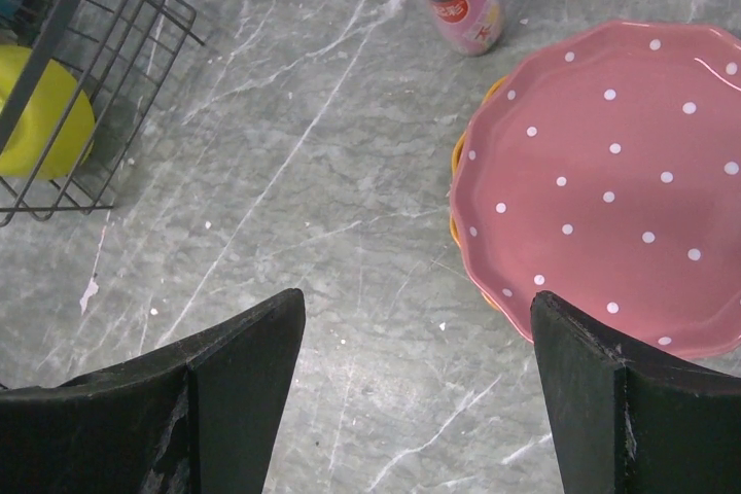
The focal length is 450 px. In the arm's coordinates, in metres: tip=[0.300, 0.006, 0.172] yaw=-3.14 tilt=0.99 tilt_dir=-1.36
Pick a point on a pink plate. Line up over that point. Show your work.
Pink plate: at (648, 180)
Where the gripper would land: (488, 293)
Offset right in the image ≈ 0.092 m
Offset up in the image ≈ 0.065 m
Image right, in the arm's axes = (cos(yaw), sin(yaw)) = (cos(-3.14), sin(-3.14)) = (-1.000, -0.002)
Image up, in the arm's axes = (-sin(yaw), cos(yaw)) = (0.002, -1.000)
Move = offset right * image right + offset up * image up = 0.092 * (-1.000, -0.002) + 0.065 * (0.002, -1.000) = (-0.092, -0.065) m
Target = tip + move = (0.300, 0.006) + (-0.092, -0.065) = (0.208, -0.059) m
Distance to move = sqrt((-0.092)^2 + (-0.065)^2) = 0.113 m
Already lined up (within 0.02 m)? 0.113 >= 0.02, so no
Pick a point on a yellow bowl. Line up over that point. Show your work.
Yellow bowl: at (55, 90)
Where the gripper would land: (488, 293)
Offset right in the image ≈ -0.353 m
Offset up in the image ≈ 0.164 m
Image right, in the arm's axes = (cos(yaw), sin(yaw)) = (cos(-3.14), sin(-3.14)) = (-1.000, -0.002)
Image up, in the arm's axes = (-sin(yaw), cos(yaw)) = (0.002, -1.000)
Move = offset right * image right + offset up * image up = -0.353 * (-1.000, -0.002) + 0.164 * (0.002, -1.000) = (0.353, -0.163) m
Target = tip + move = (0.300, 0.006) + (0.353, -0.163) = (0.653, -0.157) m
Distance to move = sqrt(0.353^2 + (-0.163)^2) = 0.389 m
Already lined up (within 0.02 m)? 0.389 >= 0.02, so no
